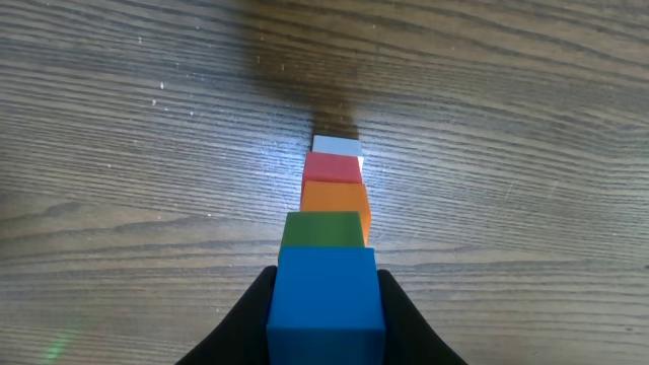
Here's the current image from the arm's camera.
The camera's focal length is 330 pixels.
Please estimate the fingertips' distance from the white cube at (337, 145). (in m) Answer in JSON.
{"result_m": 0.093}
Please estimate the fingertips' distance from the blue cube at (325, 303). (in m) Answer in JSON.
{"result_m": 0.024}
